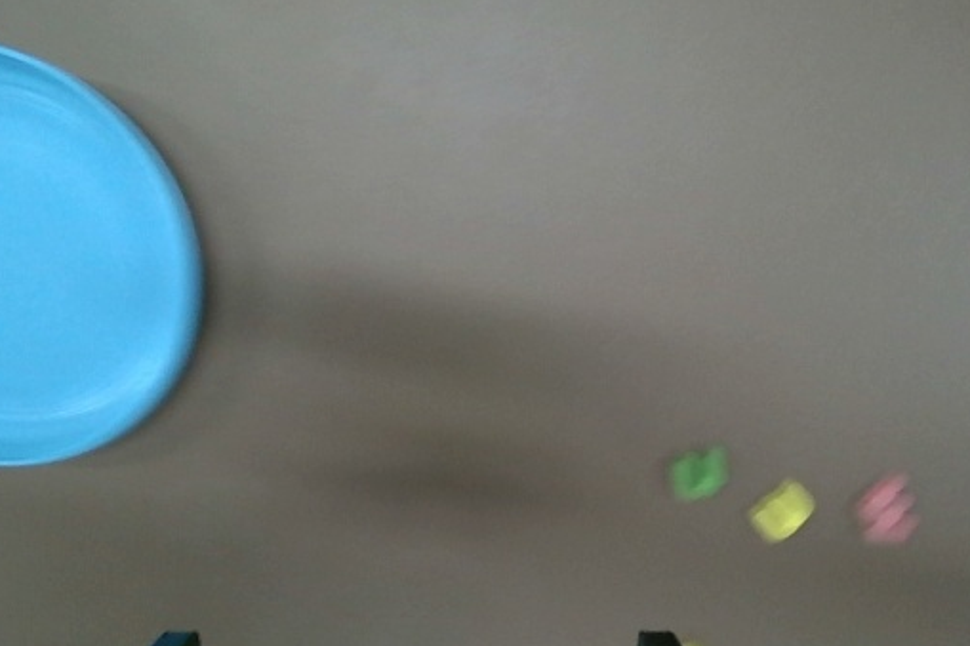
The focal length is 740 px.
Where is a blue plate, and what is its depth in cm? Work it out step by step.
Position in the image: (27, 277)
Opposite edges: (26, 56), (26, 464)
Apparent size = 464 - 56 = 408 px
Physical size ~ 19.2 cm
Distance from the camera = focal length * physical size / apparent size = 740 * 19.2 / 408 = 34.8 cm
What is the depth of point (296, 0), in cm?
34.3
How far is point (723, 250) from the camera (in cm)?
37.8
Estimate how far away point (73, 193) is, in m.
0.355
